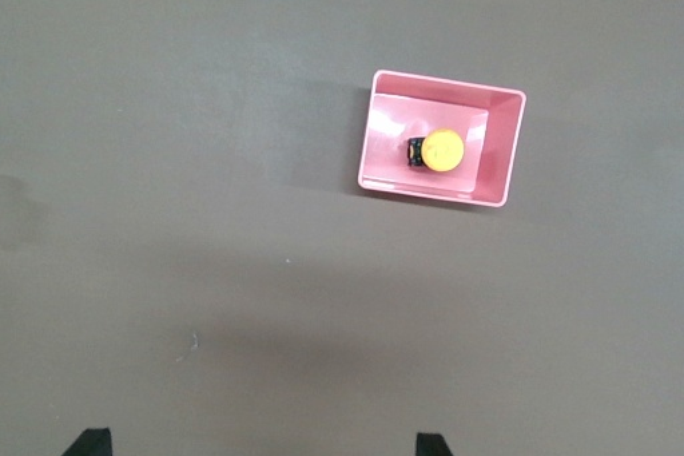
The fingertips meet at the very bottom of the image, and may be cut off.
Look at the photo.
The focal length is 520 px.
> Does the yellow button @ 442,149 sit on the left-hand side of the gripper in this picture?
No
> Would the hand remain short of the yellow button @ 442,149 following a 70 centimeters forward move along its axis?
No
